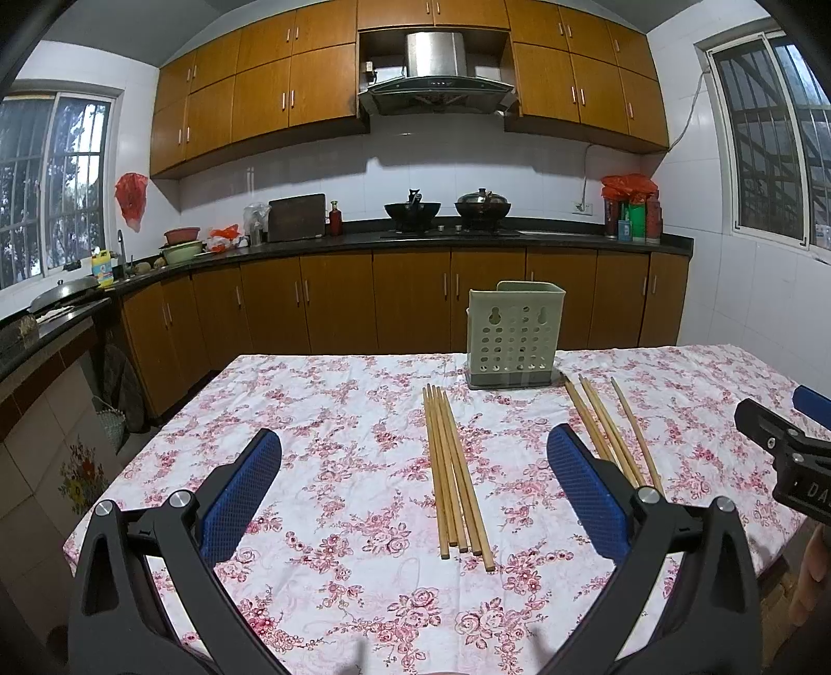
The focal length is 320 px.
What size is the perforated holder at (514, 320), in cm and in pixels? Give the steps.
Real size: about 15.7 cm
Edge pixels: (515, 387), (516, 281)
Size in pixels = sqrt((516 - 515)^2 + (387 - 281)^2) = 106 px
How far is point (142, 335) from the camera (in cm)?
118.1
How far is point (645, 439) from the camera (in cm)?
30.7
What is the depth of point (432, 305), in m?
1.609
